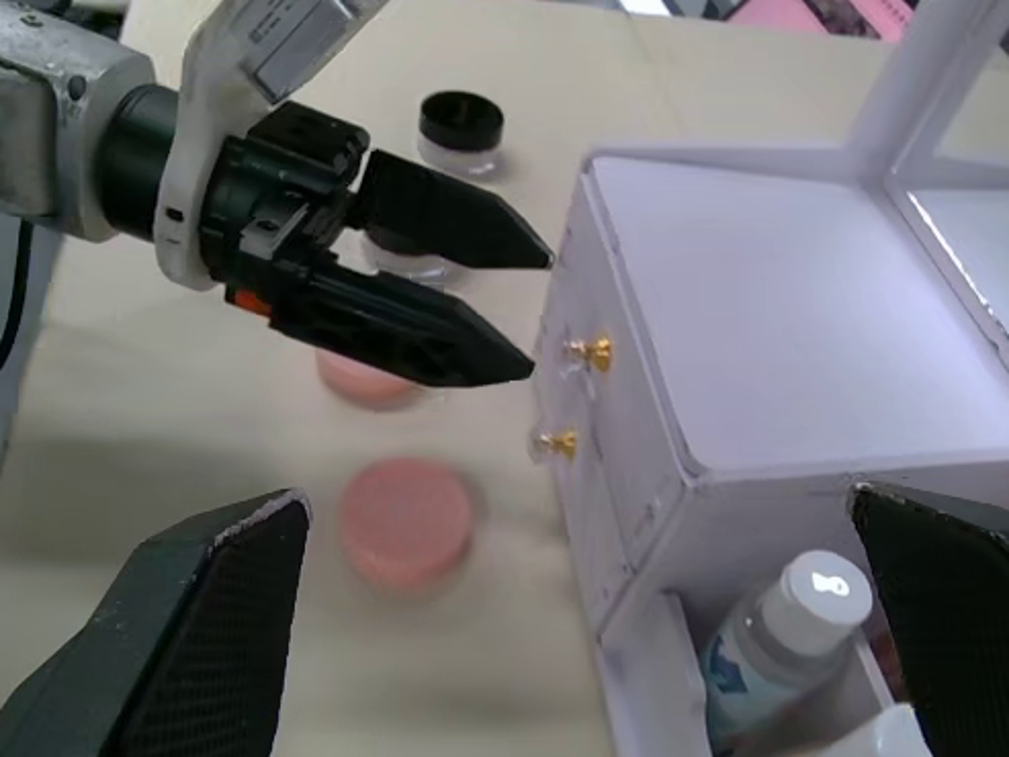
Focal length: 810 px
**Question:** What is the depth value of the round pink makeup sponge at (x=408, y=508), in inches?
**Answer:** around 13.1 inches

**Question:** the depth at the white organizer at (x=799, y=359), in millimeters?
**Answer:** around 259 millimeters

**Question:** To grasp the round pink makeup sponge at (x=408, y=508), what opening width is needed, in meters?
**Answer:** around 0.053 meters

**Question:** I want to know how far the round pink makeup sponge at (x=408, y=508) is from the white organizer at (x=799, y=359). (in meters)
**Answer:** around 0.163 meters

